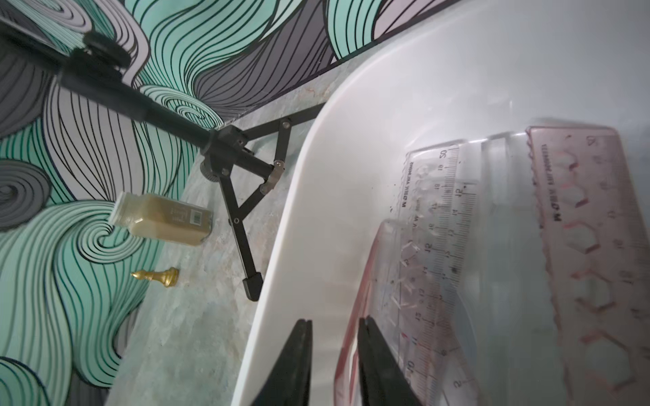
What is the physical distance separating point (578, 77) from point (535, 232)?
0.06 meters

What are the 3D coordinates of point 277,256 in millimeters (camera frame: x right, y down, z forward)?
(-23, 23, 99)

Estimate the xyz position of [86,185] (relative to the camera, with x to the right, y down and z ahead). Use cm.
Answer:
(-47.0, -2.7, 43.6)

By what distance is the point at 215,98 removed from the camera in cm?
41.5

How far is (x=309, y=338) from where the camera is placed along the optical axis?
3.44 inches

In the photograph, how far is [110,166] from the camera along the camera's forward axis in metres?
0.46

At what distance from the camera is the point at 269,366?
9.6cm

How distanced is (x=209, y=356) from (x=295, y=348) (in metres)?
0.22

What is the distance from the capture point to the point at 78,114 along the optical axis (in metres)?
0.42

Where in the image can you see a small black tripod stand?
(246, 197)

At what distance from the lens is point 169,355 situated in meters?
0.30

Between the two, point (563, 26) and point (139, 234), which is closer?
point (563, 26)

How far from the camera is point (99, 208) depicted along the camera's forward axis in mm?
450

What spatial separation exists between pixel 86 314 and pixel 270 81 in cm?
53.8

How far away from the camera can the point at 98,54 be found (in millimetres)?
133

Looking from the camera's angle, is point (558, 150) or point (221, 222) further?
point (221, 222)

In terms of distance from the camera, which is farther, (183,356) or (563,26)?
(183,356)
